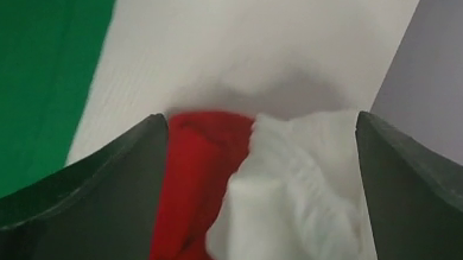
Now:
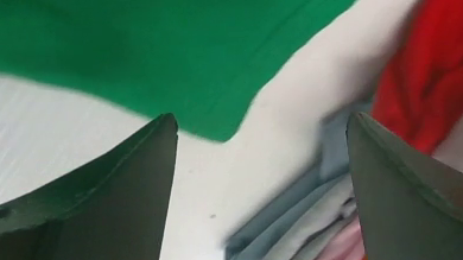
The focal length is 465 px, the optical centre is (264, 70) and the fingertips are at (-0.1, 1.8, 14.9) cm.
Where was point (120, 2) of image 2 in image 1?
out of view
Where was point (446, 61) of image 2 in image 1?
[168, 251]
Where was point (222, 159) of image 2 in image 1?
out of view
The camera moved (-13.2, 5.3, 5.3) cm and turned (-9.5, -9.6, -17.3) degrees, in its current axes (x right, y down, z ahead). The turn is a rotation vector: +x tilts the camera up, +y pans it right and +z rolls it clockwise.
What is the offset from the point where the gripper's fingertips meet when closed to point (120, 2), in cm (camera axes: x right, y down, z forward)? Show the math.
Match in image 1: out of view, so can't triangulate
Depth by eye ≈ 16.1 cm
Right of the camera = (x − centre x) × depth ÷ focal length = (120 − 264) × 16.1 ÷ 465 = -5.0 cm
Down from the camera = (y − centre y) × depth ÷ focal length = (2 − 70) × 16.1 ÷ 465 = -2.4 cm
From the fingertips = (right, down, depth) − fingertips = (-5.0, -2.4, 16.1) − (-0.1, 1.8, 14.9) = (-4.9, -4.2, 1.2) cm
Between the fingers? no
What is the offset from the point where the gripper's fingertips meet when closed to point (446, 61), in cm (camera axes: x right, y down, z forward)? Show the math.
Match in image 1: (168, 251)
Lens distortion: small
Without the rotation = (168, 251) rotated by (9.5, 9.6, 17.3) degrees = (214, 142)
Disparity in x = 214 − 446 = -232 px
Pixels from centre = 214 − 264 = -50 px
Depth = (focal length × move right − pixels from centre × move ahead) ÷ disparity = (465 × (-13.2) − (-50) × 5.3) ÷ (-232) = (-6138 − (-265)) ÷ (-232) = -5873 ÷ (-232) = 25.3 cm
Right of the camera = (x − centre x) × depth ÷ focal length = (446 − 264) × 25.3 ÷ 465 = 9.9 cm
Down from the camera = (y − centre y) × depth ÷ focal length = (61 − 70) × 25.3 ÷ 465 = -0.5 cm
From the fingertips = (right, down, depth) − fingertips = (9.9, -0.5, 25.3) − (-0.1, 1.8, 14.9) = (10.0, -2.3, 10.4) cm
Between the fingers? no
